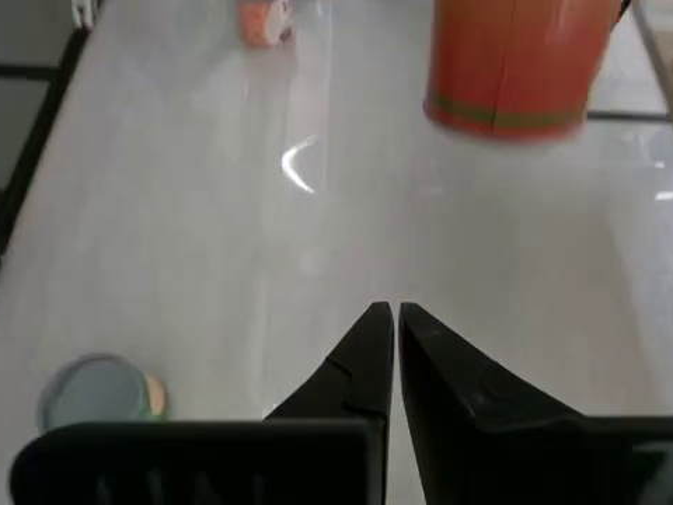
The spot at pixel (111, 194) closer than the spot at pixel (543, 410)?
no
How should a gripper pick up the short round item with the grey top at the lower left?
Close the jaws gently around its sides and lift it straight up.
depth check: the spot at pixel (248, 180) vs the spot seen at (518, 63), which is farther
spot at pixel (248, 180)
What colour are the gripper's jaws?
The gripper's jaws are black.
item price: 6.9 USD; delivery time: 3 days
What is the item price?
6.9 USD
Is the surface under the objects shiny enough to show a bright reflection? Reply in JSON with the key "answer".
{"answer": "yes"}
